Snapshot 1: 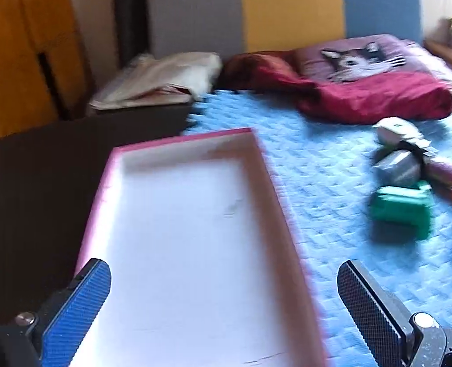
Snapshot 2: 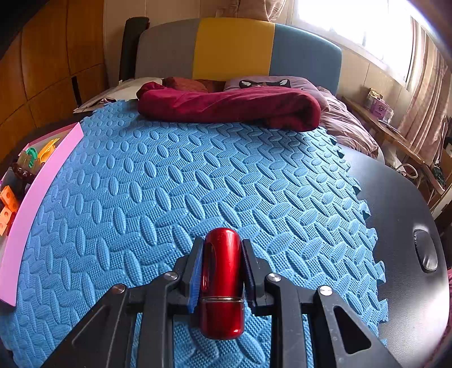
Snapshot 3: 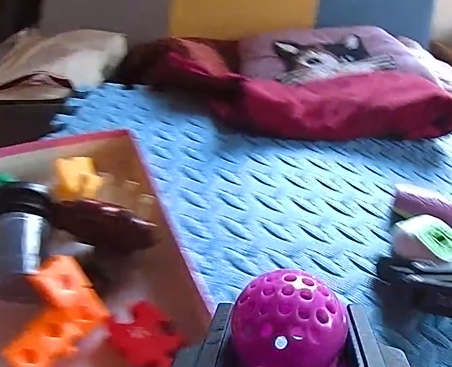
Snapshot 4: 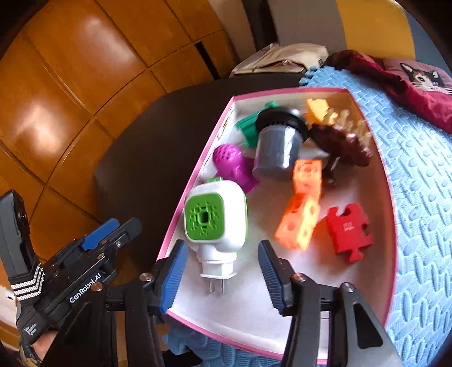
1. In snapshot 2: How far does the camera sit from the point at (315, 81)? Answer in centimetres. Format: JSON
{"result_cm": 62.1}
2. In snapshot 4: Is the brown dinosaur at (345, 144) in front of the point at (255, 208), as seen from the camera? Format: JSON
{"result": true}
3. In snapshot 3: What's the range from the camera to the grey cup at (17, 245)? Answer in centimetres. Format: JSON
{"result_cm": 19.9}
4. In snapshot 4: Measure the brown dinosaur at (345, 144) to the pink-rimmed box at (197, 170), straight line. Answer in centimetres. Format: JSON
{"result_cm": 14.7}
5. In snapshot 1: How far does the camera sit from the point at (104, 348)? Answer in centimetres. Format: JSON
{"result_cm": 18.1}
